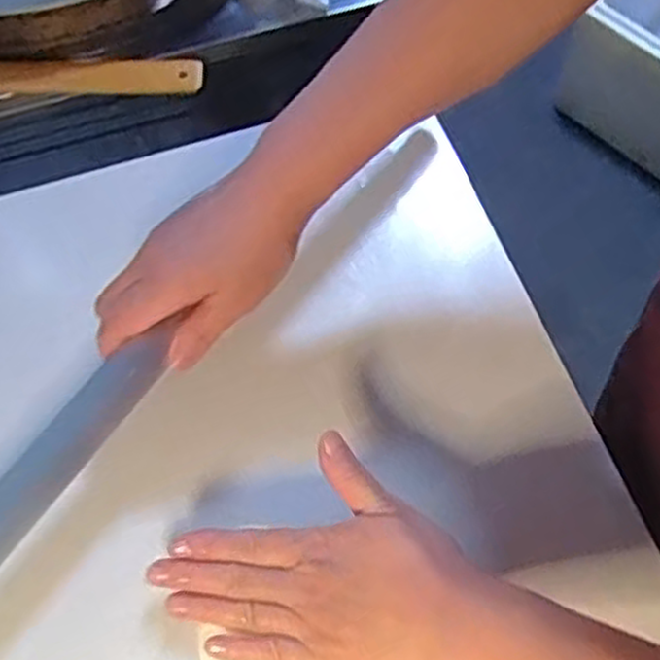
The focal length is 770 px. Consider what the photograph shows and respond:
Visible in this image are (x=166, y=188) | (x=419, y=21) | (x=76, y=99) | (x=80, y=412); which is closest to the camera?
(x=419, y=21)

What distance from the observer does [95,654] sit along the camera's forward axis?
0.446 metres

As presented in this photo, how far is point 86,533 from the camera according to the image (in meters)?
0.476

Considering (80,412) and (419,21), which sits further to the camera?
(80,412)

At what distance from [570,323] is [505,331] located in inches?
49.13

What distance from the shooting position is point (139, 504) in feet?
1.581

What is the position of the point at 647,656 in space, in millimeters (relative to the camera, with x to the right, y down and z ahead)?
(134, 137, 306)

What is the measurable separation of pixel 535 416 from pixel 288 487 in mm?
167

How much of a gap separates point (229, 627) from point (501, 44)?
35.2cm

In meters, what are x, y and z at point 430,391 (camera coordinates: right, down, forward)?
(0.069, 0.042, 0.509)

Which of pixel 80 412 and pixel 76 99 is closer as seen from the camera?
pixel 80 412

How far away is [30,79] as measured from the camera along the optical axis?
768mm

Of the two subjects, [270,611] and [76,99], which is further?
[76,99]

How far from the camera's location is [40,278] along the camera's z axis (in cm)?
64.7

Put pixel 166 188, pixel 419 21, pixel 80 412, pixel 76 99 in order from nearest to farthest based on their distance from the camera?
pixel 419 21
pixel 80 412
pixel 166 188
pixel 76 99

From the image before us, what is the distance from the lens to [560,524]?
463mm

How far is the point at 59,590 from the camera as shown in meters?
0.463

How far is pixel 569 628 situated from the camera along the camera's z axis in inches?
13.03

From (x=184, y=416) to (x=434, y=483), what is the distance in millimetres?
169

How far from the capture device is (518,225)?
166.8cm

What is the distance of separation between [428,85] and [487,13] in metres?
0.047

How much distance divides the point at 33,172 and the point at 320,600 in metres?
0.613

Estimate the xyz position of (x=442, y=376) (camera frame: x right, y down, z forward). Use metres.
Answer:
(0.078, 0.033, 0.512)
